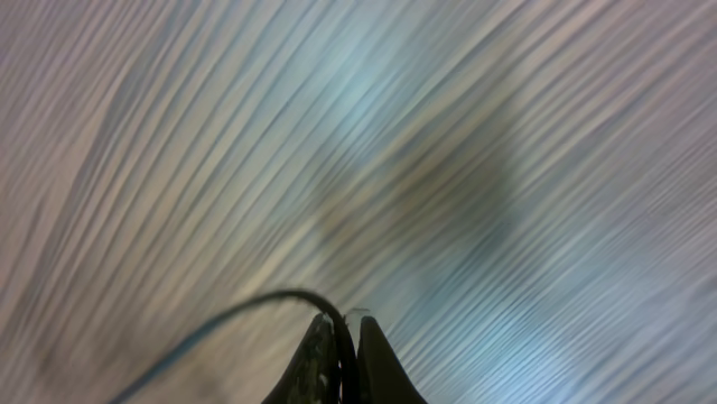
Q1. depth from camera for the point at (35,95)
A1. 195 millimetres

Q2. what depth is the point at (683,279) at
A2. 179 millimetres

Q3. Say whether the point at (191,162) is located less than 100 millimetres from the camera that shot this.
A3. no

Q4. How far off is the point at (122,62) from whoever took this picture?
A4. 187 millimetres

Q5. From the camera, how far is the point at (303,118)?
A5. 183 millimetres

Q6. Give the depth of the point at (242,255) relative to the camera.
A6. 201 millimetres

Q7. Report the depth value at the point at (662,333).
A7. 185 millimetres

